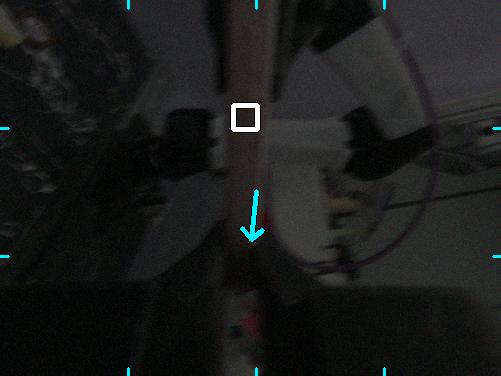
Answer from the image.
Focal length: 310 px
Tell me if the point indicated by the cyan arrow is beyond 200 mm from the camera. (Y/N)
N.
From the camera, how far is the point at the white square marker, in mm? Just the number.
89
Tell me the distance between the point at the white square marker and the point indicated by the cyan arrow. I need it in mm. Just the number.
45
